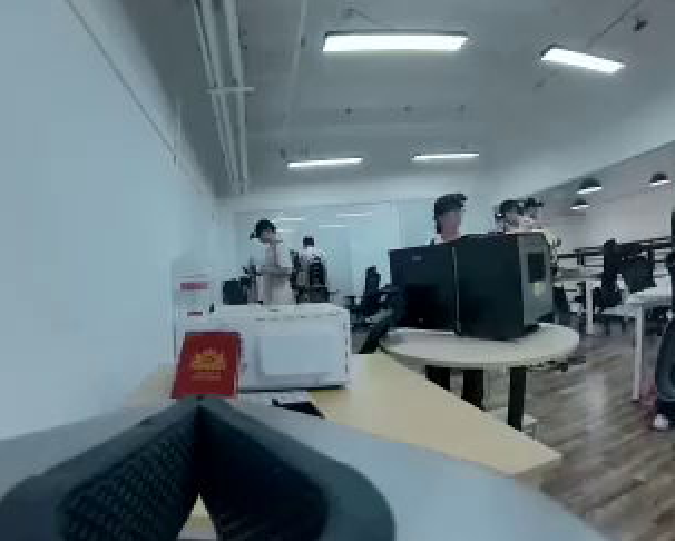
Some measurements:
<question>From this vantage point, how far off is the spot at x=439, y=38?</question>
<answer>8.3 feet.</answer>
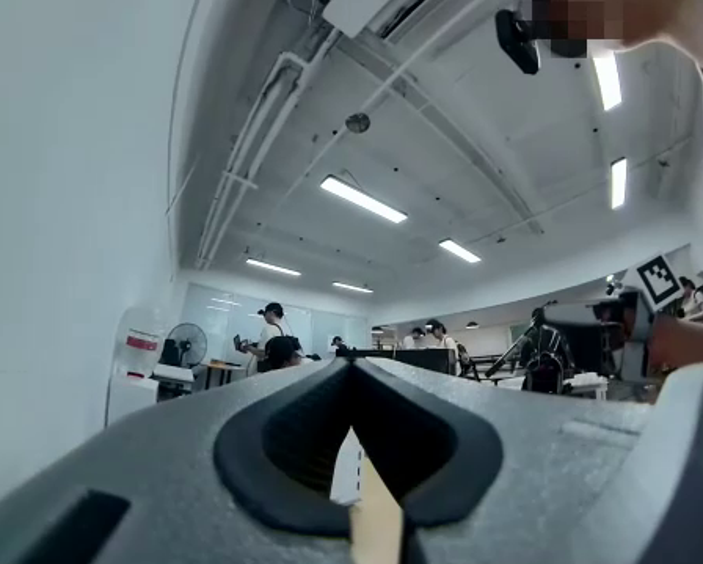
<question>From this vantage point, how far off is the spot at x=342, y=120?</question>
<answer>7.9 feet.</answer>
